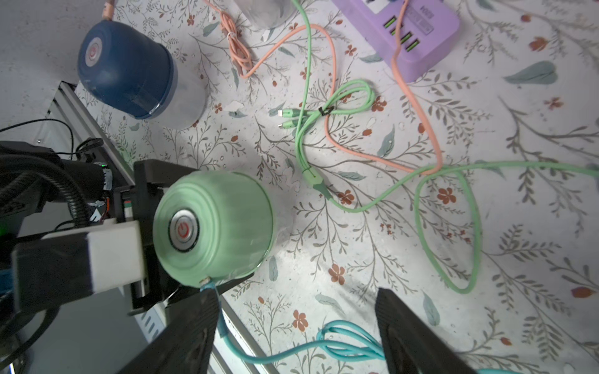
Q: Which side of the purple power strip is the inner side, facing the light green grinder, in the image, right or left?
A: left
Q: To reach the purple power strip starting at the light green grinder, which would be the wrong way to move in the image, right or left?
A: left
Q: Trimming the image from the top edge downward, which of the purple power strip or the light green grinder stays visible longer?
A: the light green grinder
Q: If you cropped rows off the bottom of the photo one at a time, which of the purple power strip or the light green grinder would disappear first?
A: the light green grinder
